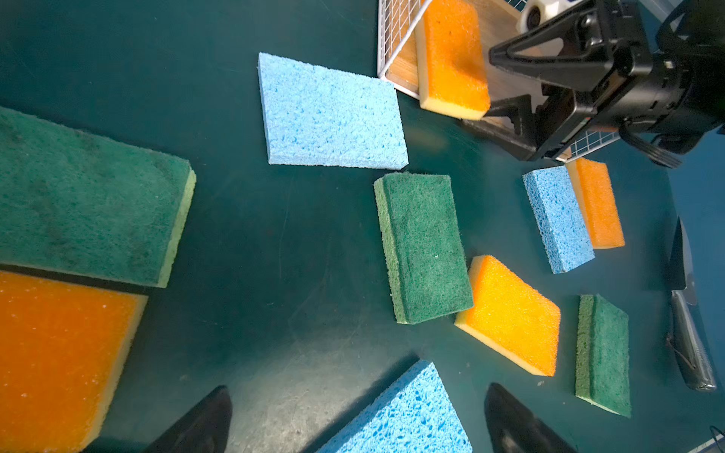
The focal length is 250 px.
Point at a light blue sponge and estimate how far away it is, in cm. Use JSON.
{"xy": [565, 234], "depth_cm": 30.2}
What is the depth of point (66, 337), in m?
0.117
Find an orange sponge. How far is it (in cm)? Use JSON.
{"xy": [512, 318], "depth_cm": 23.6}
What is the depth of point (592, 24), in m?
0.179
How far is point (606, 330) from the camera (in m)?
0.296
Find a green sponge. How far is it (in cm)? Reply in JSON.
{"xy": [96, 197], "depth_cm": 13.0}
